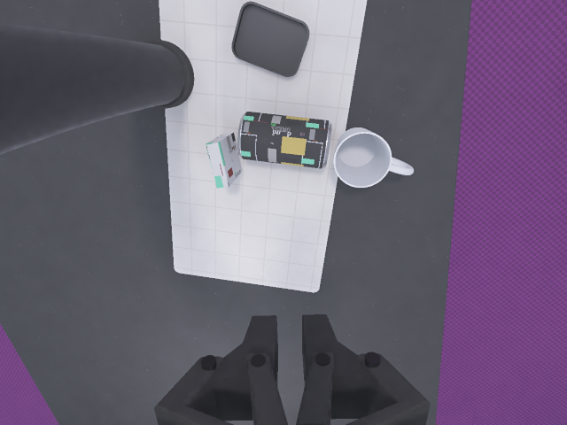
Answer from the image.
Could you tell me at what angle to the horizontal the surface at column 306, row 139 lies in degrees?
19 deg.
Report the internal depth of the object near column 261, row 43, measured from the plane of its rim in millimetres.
8 millimeters.
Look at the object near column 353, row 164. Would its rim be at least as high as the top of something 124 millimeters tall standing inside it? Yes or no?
No.
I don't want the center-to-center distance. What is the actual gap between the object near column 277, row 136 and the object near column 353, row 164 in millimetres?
8 millimeters.
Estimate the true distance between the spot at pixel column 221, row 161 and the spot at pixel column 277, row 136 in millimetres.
81 millimeters.
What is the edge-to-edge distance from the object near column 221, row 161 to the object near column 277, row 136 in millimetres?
14 millimeters.
